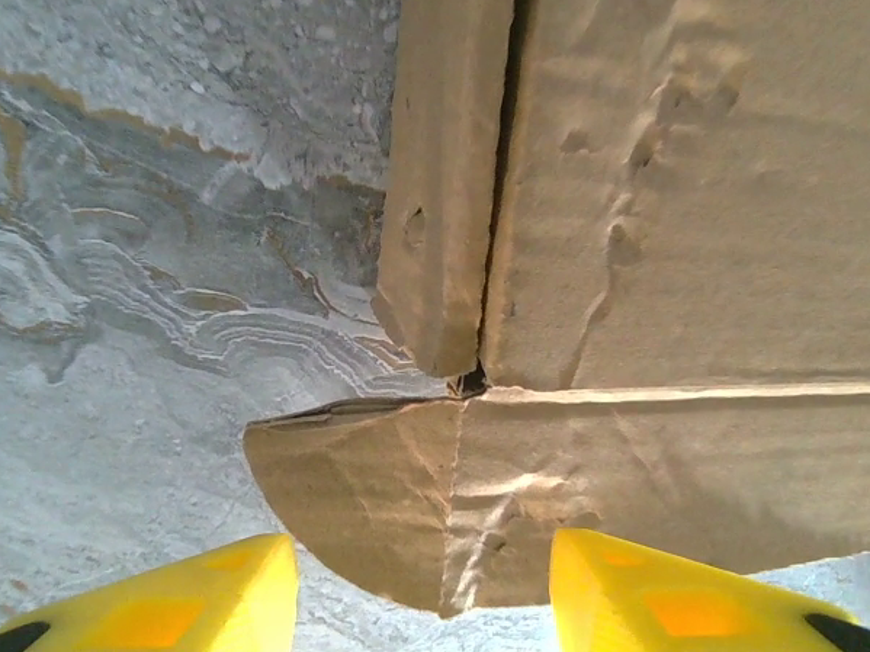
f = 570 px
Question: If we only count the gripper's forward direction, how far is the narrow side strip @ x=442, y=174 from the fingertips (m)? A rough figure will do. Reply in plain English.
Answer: About 0.04 m along the axis.

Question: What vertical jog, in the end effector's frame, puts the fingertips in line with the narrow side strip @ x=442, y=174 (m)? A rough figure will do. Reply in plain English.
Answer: Target offset 0.06 m up.

